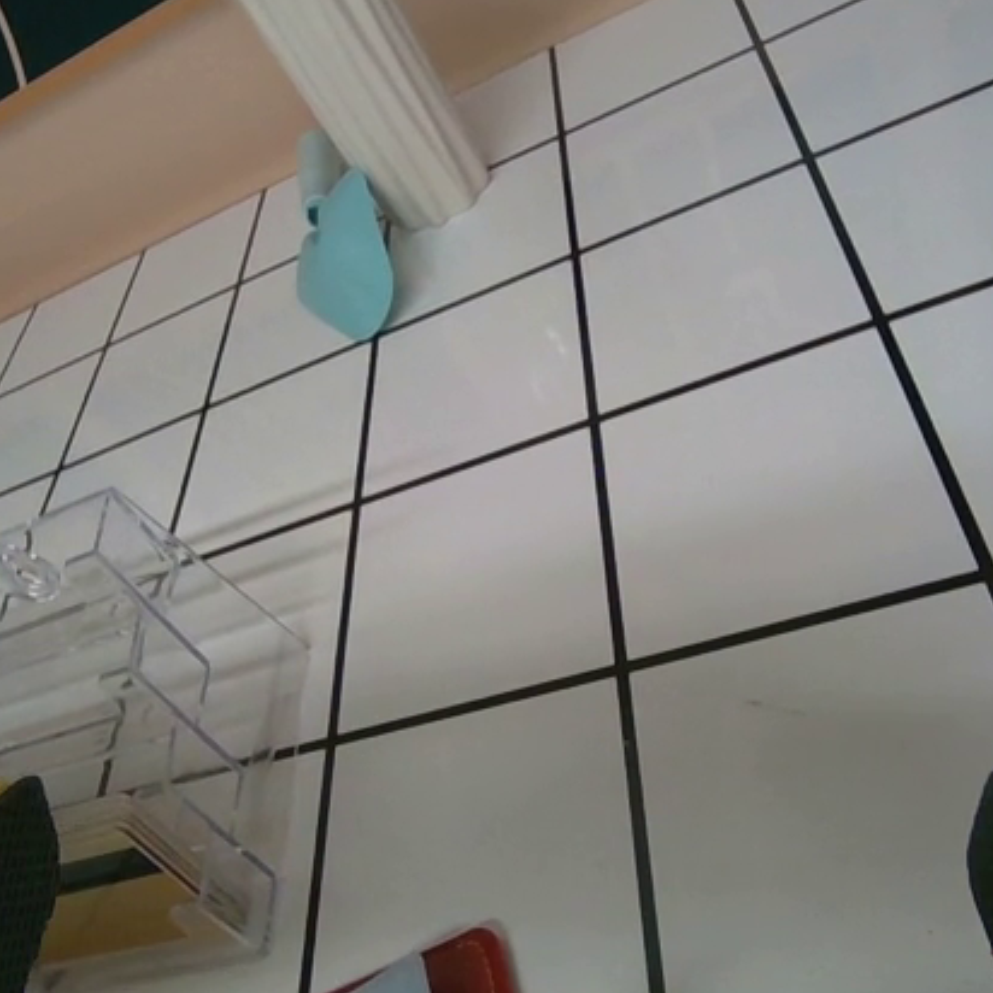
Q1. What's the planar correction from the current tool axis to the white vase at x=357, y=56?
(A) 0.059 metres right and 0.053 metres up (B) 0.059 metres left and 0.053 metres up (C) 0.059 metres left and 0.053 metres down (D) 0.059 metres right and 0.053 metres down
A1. B

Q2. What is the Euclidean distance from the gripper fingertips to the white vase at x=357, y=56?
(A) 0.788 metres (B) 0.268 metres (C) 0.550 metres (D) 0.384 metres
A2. D

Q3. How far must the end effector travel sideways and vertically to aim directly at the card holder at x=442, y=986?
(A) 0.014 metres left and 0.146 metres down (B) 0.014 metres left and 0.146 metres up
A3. A

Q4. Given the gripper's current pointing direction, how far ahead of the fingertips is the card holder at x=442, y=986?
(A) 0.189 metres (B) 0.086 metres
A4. B

